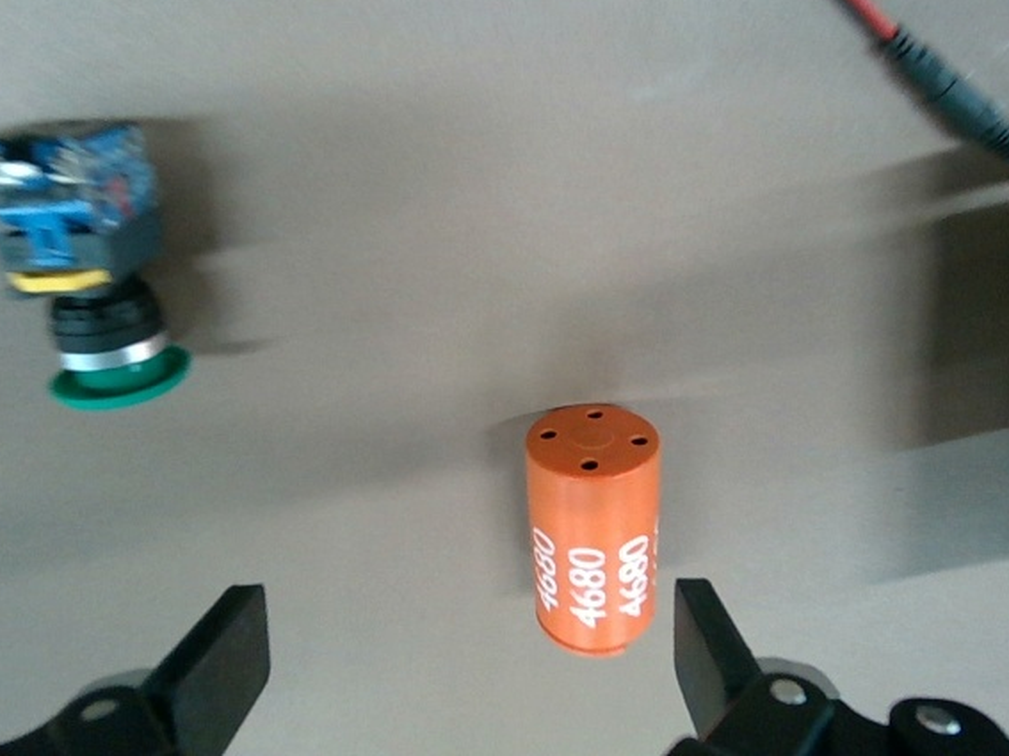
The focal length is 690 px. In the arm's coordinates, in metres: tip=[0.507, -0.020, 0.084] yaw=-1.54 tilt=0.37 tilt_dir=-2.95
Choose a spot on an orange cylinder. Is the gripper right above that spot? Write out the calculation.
Orange cylinder: at (593, 454)
Spot straight below the gripper: (472, 397)
Gap right in the image ≈ 0.040 m
Gap up in the image ≈ -0.007 m
Image right, in the arm's axes = (cos(yaw), sin(yaw)) = (cos(-1.54), sin(-1.54)) = (0.031, -1.000)
Image up, in the arm's axes = (-sin(yaw), cos(yaw)) = (1.000, 0.031)
Move = gap right × image right + gap up × image up = 0.040 × (0.031, -1.000) + (-0.007) × (1.000, 0.031) = (-0.006, -0.040) m
Target = tip + move = (0.507, -0.020) + (-0.006, -0.040) = (0.501, -0.060) m
Length of the move = √((-0.006)² + (-0.040)²) = 0.040 m
Lined up (within 0.02 m)? 0.040 ≥ 0.02, so no
